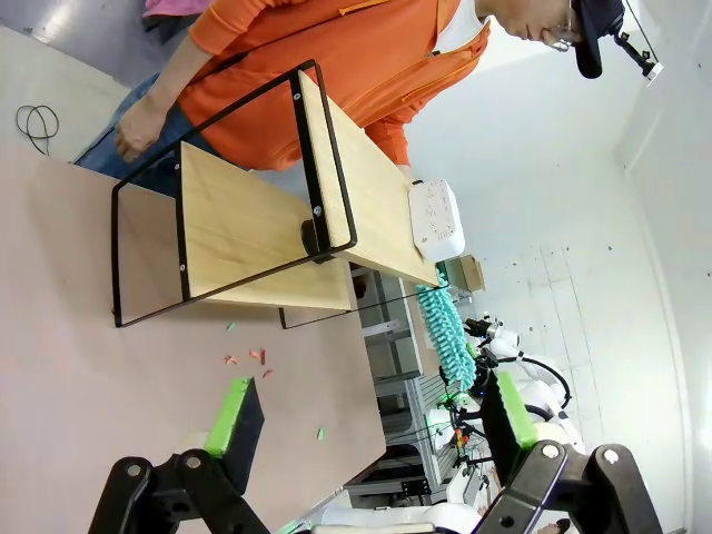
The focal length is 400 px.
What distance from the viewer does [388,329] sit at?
212.9 cm

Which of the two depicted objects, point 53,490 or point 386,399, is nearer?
point 53,490

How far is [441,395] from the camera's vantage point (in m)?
2.38

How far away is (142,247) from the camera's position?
551 mm

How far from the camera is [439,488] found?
6.353 ft

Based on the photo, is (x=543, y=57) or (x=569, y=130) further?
(x=569, y=130)

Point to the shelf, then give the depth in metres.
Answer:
(246, 223), 0.544 metres

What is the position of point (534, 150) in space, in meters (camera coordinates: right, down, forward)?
(1.527, -1.048, 3.121)

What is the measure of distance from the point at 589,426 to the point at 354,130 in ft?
12.63

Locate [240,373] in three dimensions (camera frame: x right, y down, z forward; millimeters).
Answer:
(-203, 176, 675)

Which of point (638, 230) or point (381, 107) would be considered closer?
point (381, 107)

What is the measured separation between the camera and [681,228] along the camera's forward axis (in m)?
2.31

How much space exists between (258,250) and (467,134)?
2629 mm

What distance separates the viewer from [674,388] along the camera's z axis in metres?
2.81

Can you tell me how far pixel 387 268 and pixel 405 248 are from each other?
9.1cm

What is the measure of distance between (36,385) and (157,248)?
0.29 metres

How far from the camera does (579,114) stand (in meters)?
2.50

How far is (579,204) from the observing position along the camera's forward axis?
3.39 metres
